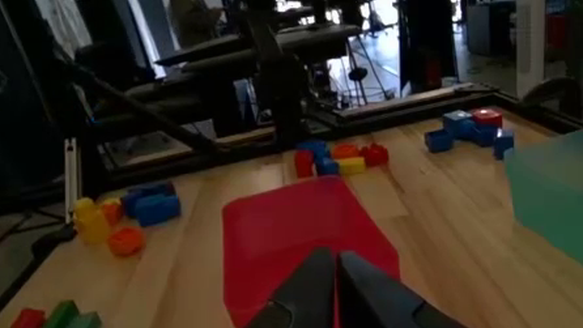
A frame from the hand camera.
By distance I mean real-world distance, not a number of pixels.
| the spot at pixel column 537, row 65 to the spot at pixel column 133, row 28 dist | 132.8 in |
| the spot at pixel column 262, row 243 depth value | 17.7 in |
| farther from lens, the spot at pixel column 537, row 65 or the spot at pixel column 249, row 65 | The spot at pixel column 537, row 65 |
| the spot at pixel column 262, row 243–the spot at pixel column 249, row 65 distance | 27.5 in |
